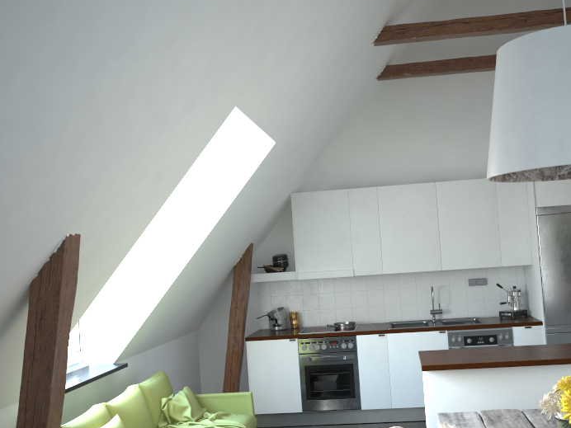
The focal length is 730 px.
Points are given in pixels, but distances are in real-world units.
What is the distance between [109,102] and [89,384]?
304 cm

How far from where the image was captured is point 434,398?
15.9 ft

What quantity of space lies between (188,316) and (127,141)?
13.6 feet

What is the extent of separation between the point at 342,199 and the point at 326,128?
0.88 meters

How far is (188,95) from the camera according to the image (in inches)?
139

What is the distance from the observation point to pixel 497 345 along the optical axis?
6.99 metres

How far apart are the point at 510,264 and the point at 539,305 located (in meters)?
0.50

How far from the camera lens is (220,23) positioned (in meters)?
3.31

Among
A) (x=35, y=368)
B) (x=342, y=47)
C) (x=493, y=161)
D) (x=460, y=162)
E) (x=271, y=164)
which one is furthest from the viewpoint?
(x=460, y=162)

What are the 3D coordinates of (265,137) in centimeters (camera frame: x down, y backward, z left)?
(-56, -539, 15)

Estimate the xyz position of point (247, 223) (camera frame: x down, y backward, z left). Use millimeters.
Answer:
(92, -6744, 351)

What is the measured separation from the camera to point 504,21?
20.1ft

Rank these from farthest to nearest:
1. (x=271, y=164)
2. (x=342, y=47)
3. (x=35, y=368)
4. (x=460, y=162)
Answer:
(x=460, y=162), (x=271, y=164), (x=342, y=47), (x=35, y=368)

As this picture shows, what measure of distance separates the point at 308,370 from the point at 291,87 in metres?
3.30

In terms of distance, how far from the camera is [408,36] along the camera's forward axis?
6253mm

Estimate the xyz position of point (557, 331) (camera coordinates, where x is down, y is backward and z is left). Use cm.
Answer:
(113, -689, -260)

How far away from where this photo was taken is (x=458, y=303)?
780 centimetres

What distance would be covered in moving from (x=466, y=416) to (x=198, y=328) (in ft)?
15.6

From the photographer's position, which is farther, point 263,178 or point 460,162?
point 460,162

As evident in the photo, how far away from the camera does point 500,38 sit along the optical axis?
7.88 m

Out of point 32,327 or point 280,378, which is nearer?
point 32,327

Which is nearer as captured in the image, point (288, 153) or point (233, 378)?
point (288, 153)

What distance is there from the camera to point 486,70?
754cm
